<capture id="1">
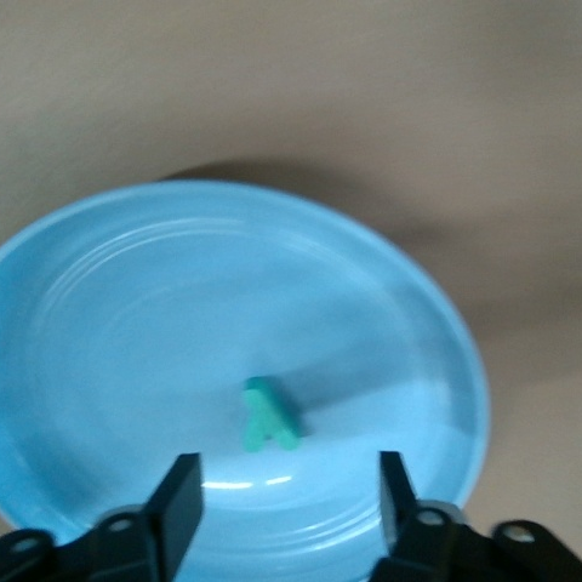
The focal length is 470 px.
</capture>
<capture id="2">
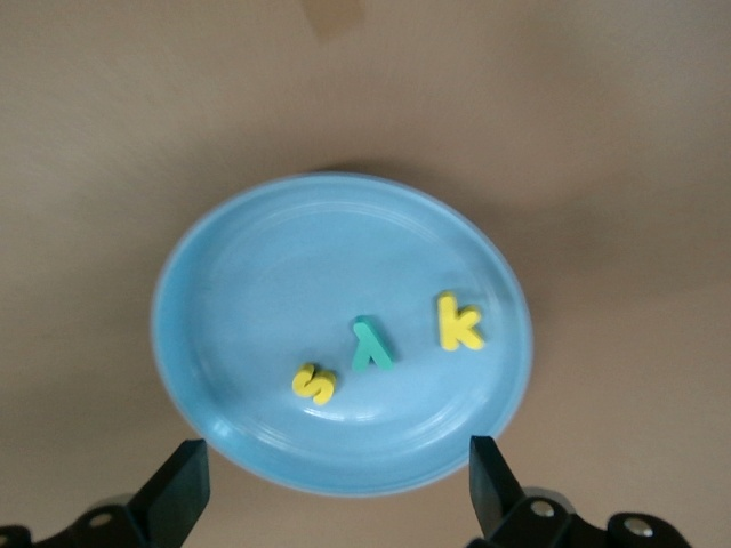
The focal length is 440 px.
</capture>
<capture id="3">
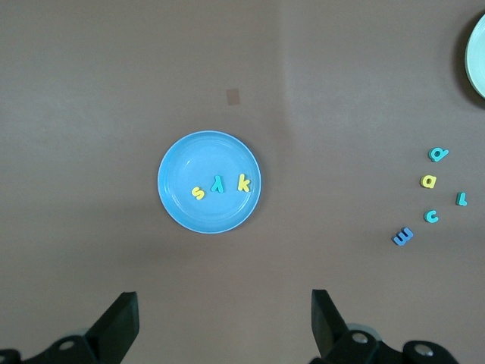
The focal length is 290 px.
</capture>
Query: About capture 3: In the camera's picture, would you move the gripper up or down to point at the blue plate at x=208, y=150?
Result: up
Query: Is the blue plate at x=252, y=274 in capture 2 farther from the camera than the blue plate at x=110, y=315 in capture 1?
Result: yes
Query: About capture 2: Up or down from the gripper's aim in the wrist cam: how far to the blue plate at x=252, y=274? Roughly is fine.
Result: up by 0.06 metres
